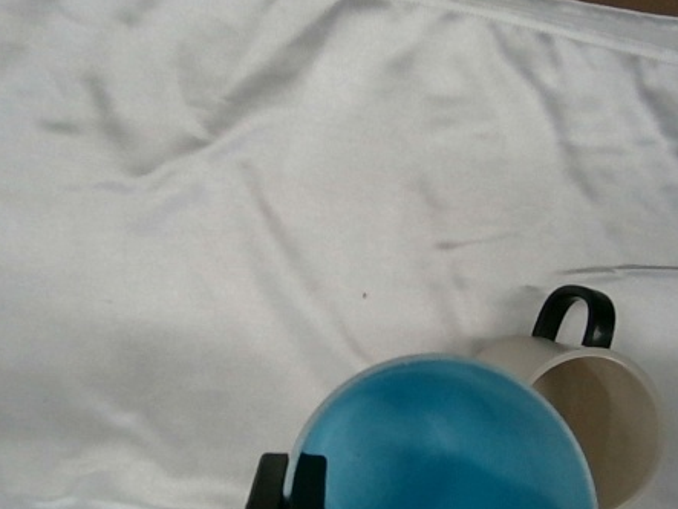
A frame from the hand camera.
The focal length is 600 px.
The range from the camera to the spot at pixel (594, 479) is 0.334 meters.
From the lens, the spot at pixel (530, 225) is about 0.395 meters away.
Measured point to point, the spot at pixel (450, 349) and the spot at pixel (110, 315) are 0.216 meters apart.
